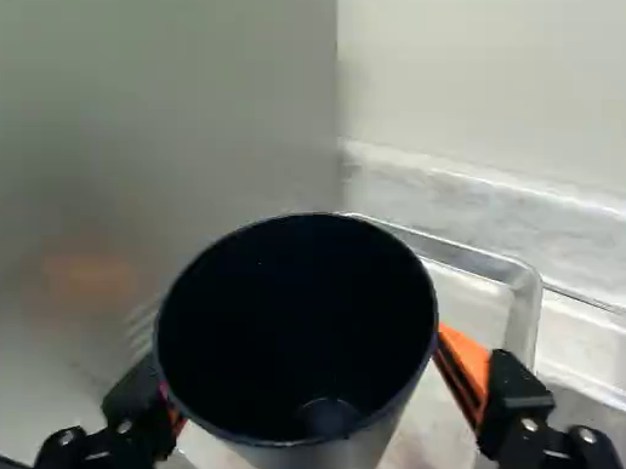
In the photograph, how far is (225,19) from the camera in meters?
0.180

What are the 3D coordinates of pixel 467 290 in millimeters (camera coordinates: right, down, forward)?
(166, 61, 301)

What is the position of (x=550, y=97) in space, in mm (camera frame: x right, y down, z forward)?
(212, -122, 263)

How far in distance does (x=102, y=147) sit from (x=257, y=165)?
0.370 feet

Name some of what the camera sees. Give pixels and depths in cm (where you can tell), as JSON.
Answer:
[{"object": "cup", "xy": [331, 452]}, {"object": "tray", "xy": [522, 327], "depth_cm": 23.8}]

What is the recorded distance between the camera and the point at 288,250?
0.425 ft

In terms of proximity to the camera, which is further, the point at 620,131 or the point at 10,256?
the point at 620,131

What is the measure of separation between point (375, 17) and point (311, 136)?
0.141 m

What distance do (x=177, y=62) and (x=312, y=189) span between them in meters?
0.175

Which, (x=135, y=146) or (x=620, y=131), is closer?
(x=135, y=146)

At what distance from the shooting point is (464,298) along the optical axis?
294 millimetres

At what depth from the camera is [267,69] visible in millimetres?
219

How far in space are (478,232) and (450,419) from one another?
0.209 meters

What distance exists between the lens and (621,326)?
0.256 m

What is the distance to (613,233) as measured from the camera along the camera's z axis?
0.259 m

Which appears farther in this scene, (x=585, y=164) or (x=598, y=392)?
(x=585, y=164)

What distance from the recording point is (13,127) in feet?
0.384

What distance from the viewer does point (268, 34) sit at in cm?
21.1
